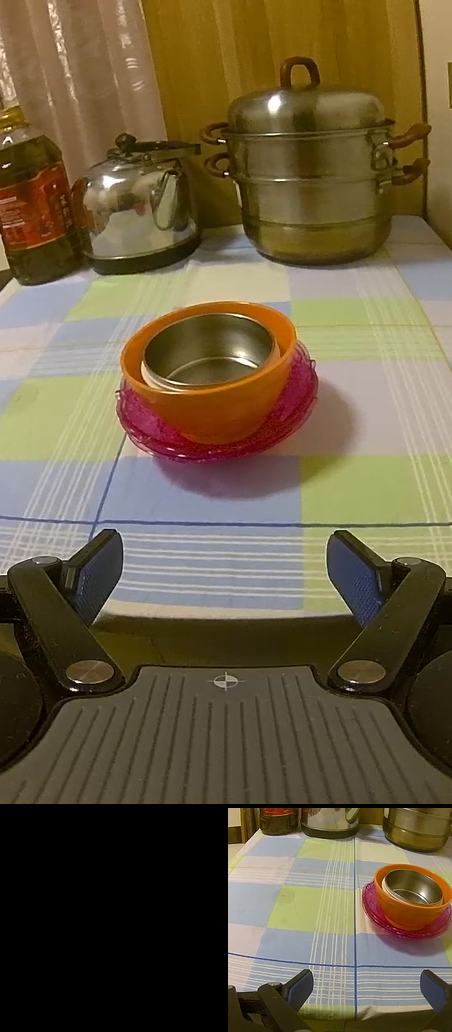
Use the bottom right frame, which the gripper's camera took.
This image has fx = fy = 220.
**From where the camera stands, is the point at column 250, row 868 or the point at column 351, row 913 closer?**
point at column 351, row 913

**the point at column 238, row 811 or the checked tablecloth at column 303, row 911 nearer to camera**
checked tablecloth at column 303, row 911

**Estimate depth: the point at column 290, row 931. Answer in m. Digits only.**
0.415

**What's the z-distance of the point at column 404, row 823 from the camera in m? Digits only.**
0.649

